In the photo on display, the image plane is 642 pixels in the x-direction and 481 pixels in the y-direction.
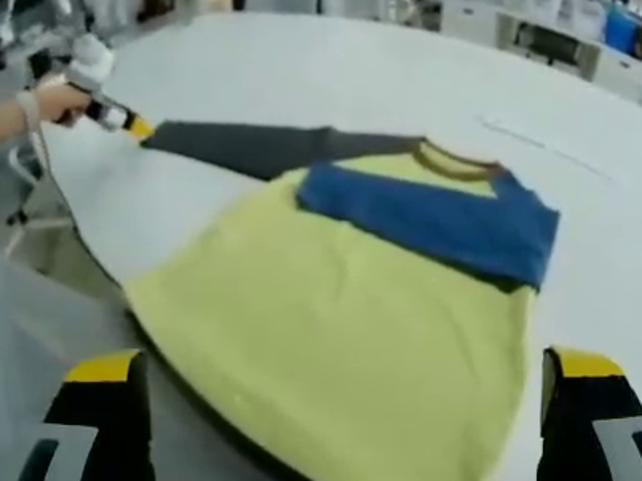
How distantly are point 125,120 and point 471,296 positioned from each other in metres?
0.525

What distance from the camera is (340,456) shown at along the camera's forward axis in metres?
0.211

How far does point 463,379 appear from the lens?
0.244 metres

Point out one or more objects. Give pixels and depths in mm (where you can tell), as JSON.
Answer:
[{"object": "big white table", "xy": [636, 256]}, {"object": "blue sleeve", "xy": [431, 219], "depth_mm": 366}, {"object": "shirt", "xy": [348, 352], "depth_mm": 272}]

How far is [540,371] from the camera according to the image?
237 mm

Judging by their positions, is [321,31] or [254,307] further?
[321,31]

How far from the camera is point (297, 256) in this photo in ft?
1.130

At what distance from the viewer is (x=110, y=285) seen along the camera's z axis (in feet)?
1.065

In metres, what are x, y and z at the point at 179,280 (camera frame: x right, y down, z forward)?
(-0.145, 0.043, 0.326)

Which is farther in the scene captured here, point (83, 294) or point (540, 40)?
point (540, 40)

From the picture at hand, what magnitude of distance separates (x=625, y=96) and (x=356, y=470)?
2.524m

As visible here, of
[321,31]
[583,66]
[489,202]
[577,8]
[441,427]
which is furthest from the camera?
[583,66]

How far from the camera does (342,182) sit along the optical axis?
417mm

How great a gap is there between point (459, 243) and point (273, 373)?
225mm

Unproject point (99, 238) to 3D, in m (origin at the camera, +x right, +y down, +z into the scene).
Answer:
(-0.288, 0.005, 0.374)

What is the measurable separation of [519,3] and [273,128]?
2531 mm

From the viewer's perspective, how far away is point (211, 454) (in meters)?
0.215

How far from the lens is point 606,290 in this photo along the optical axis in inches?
10.98
